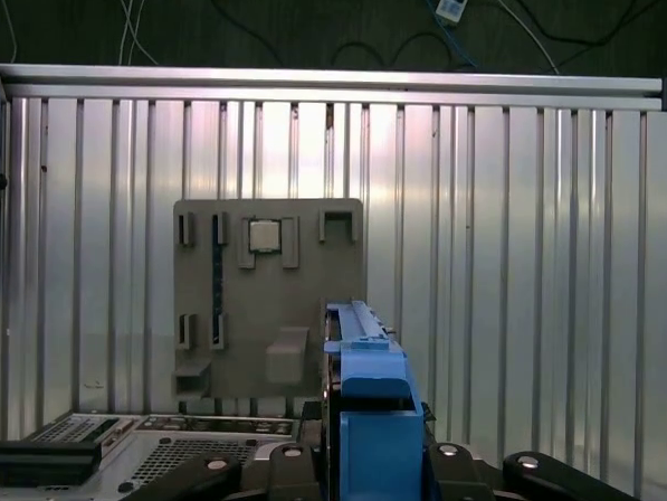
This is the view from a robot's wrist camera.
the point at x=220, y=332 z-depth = 472 millimetres
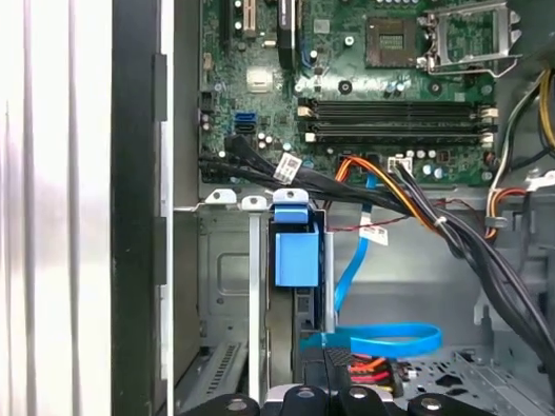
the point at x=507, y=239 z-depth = 301 millimetres
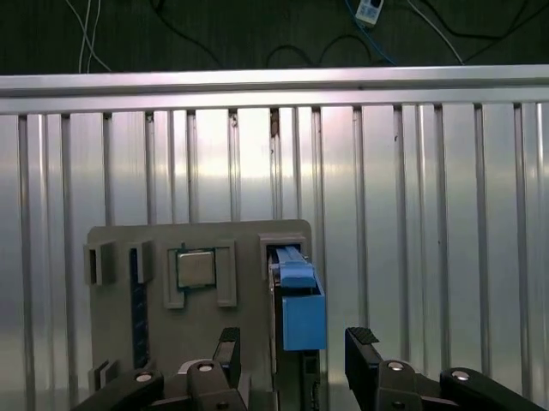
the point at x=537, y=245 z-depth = 333 millimetres
